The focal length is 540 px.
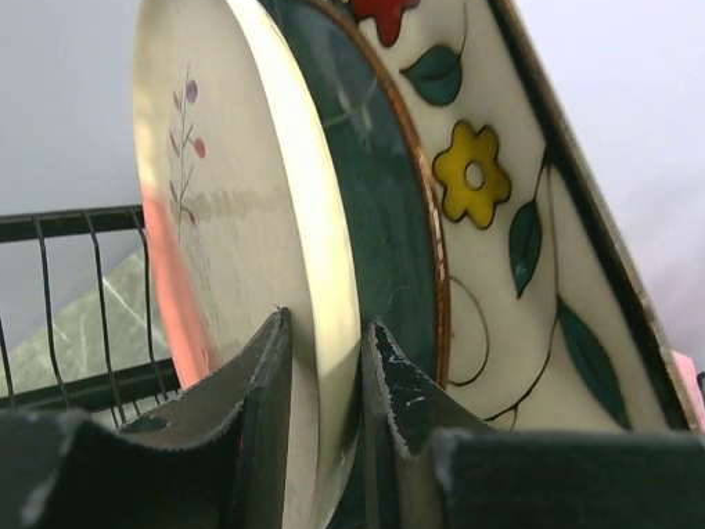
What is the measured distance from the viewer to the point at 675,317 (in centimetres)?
73.1

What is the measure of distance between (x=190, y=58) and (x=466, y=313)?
5.34 inches

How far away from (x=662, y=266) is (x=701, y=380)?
195 mm

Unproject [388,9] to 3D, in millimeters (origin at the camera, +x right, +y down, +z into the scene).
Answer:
(13, -90, 189)

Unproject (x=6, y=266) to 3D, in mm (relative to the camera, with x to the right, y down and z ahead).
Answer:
(-280, 2, 434)

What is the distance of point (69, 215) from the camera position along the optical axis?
26.9cm

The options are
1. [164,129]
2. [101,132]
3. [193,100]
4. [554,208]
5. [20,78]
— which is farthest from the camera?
[101,132]

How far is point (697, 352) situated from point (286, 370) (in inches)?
32.50

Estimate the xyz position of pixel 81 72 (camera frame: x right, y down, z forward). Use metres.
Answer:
(-0.201, -0.142, 0.398)

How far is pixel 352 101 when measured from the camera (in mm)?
160

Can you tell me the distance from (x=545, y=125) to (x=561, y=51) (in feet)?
1.76

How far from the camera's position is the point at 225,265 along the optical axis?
22.6 centimetres

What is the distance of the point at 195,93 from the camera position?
0.669 feet

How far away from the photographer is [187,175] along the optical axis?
23.9 cm

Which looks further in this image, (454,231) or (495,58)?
(454,231)

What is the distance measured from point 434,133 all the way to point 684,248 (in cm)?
62.4

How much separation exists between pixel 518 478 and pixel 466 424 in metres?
0.04

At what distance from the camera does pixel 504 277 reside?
16.7 cm

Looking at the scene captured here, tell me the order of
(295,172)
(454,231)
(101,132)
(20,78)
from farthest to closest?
(101,132) → (20,78) → (454,231) → (295,172)

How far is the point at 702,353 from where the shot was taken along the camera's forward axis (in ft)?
2.46

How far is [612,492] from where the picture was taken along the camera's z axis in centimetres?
3.3

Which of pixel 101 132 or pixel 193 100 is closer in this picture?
pixel 193 100

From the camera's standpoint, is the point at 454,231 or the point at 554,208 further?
the point at 454,231
